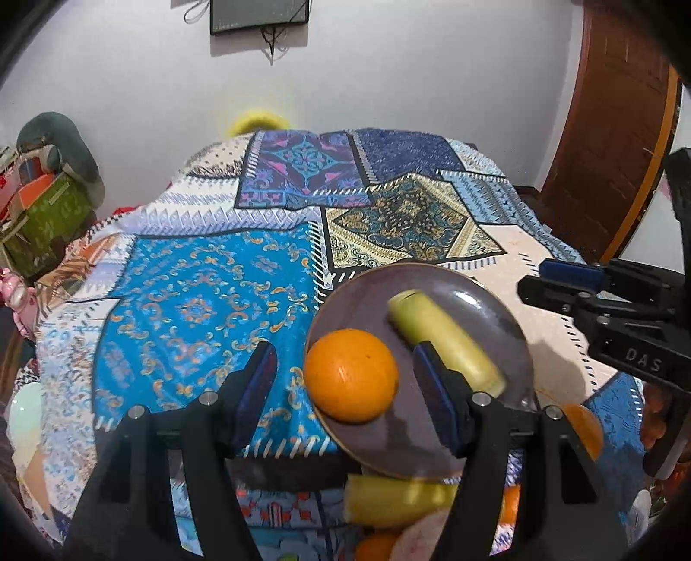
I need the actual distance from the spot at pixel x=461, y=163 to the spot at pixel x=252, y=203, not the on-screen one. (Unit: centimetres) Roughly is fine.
around 40 centimetres
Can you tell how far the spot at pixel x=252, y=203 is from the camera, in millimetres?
around 344 millimetres
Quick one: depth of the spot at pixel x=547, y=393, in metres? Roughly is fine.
around 0.18 metres
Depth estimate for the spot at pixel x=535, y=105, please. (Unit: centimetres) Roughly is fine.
around 117 centimetres
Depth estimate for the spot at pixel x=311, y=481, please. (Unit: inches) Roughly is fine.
around 6 inches
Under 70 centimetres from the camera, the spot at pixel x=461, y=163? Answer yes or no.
yes
